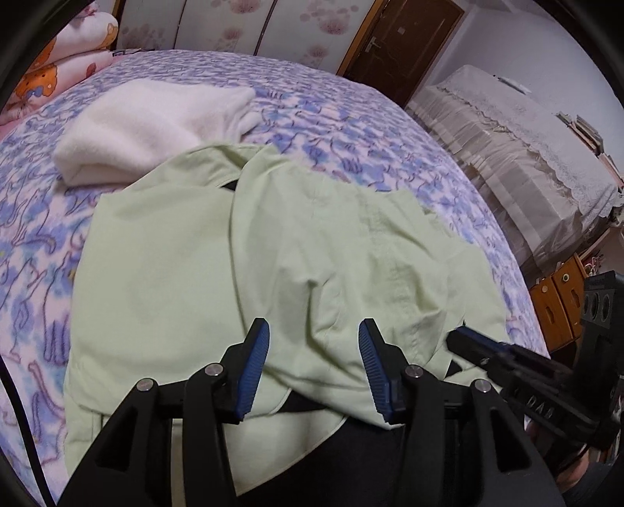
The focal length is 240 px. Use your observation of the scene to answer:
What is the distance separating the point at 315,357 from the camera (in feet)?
0.529

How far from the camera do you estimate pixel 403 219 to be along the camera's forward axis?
0.300m

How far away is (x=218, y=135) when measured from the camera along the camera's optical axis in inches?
9.11

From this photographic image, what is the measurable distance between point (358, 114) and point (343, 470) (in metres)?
0.791

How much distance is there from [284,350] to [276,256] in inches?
2.73

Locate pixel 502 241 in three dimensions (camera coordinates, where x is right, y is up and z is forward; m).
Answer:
(0.522, 0.064, 0.498)

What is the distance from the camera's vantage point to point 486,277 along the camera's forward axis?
33.2cm

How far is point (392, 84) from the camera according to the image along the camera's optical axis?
2.046 m

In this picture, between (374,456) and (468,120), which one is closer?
(374,456)

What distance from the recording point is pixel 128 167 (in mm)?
200

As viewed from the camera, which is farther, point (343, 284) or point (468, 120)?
point (468, 120)

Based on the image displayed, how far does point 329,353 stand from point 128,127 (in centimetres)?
33.5

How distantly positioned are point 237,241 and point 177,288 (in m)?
0.064

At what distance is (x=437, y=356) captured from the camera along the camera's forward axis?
0.673 feet

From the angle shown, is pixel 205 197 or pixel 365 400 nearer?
pixel 365 400

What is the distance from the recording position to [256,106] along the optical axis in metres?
0.429

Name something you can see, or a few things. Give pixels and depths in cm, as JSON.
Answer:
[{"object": "pale green garment", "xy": [242, 273], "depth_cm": 18.5}, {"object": "folded white blanket", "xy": [152, 129], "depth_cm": 21.0}]

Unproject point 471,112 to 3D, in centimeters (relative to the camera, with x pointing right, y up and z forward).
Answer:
(101.2, 96.0, 102.8)
